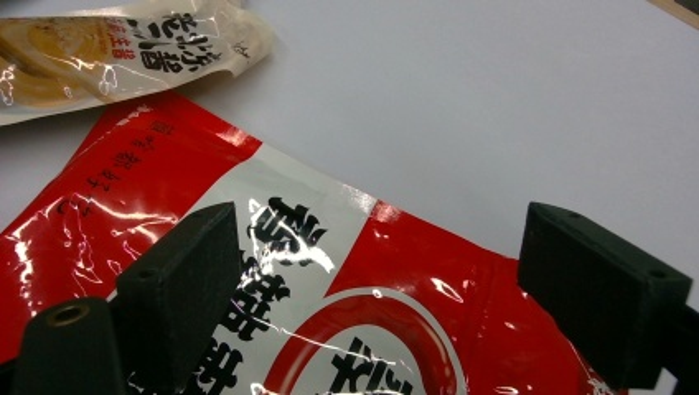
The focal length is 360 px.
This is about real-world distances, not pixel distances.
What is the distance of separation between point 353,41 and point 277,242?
14.0cm

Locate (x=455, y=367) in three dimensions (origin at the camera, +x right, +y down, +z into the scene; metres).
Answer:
(0.037, 0.059, 0.123)

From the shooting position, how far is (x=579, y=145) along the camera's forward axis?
20.0 centimetres

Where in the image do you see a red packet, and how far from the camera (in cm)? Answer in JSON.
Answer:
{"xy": [347, 321], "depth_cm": 12.7}

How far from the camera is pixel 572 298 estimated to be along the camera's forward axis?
79mm

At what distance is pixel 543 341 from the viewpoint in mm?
127

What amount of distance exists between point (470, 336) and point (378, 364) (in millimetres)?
36

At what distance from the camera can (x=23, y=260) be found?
0.106 meters

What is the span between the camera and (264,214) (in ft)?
0.460

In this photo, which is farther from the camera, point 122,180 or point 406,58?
point 406,58

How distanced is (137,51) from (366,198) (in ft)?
0.399

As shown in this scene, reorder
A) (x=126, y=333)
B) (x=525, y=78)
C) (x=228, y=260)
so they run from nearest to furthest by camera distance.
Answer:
(x=126, y=333)
(x=228, y=260)
(x=525, y=78)

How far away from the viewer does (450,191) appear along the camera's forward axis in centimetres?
17.0

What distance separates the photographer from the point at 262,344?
11.8cm

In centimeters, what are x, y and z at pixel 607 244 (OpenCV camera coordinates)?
(5.3, 1.0, 7.3)

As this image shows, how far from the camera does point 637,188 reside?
189mm

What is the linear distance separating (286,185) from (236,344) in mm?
65

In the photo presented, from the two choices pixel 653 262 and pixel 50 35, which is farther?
pixel 50 35
